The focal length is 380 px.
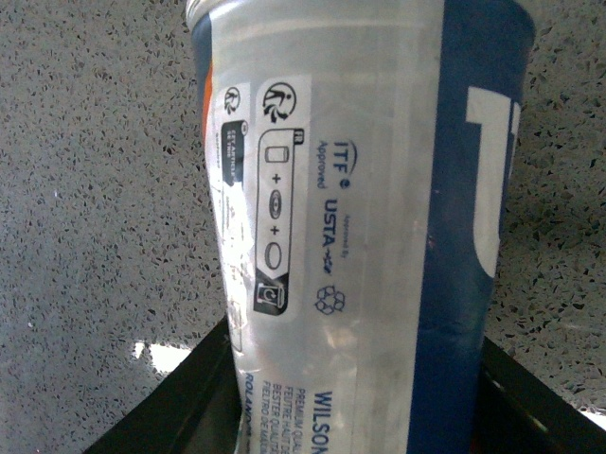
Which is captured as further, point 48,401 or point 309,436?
point 48,401

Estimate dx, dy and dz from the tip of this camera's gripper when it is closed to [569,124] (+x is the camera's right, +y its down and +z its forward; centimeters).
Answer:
(6.9, -5.3, 0.7)

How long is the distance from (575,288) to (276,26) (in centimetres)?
11.2

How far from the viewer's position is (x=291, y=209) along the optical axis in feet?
0.207

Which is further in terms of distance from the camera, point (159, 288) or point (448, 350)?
point (159, 288)

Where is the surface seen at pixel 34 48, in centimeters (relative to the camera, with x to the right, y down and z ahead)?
(-13.3, -9.1, 18.5)

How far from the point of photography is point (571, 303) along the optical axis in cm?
11.3

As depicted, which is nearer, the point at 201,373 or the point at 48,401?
the point at 201,373

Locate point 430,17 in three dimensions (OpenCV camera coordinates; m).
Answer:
(0.020, -0.033, 0.058)

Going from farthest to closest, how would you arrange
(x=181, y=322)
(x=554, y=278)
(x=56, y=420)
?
(x=56, y=420) → (x=181, y=322) → (x=554, y=278)

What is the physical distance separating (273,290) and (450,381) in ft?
0.118

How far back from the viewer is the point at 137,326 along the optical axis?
0.179 metres

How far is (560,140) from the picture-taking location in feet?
0.358

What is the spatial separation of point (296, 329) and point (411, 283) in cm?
2.1

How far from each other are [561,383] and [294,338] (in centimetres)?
10.1

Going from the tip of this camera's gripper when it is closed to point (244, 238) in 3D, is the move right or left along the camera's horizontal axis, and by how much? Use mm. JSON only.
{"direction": "left", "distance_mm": 18}

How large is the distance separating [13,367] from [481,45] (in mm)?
278

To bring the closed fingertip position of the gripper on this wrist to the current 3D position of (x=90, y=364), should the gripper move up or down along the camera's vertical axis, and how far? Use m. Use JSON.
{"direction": "down", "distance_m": 0.047}

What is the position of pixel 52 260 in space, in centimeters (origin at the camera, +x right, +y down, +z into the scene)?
(-13.2, 1.5, 19.6)

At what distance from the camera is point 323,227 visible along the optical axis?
2.45 inches

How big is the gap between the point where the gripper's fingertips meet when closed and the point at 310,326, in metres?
0.037

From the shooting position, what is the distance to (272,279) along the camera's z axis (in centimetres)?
6.6

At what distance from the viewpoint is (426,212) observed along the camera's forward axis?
0.205 feet

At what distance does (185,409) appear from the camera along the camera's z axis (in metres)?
0.063

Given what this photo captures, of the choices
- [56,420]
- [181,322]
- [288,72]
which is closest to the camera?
[288,72]

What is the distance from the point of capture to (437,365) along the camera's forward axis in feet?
0.218

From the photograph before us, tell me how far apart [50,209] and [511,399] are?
21.4cm
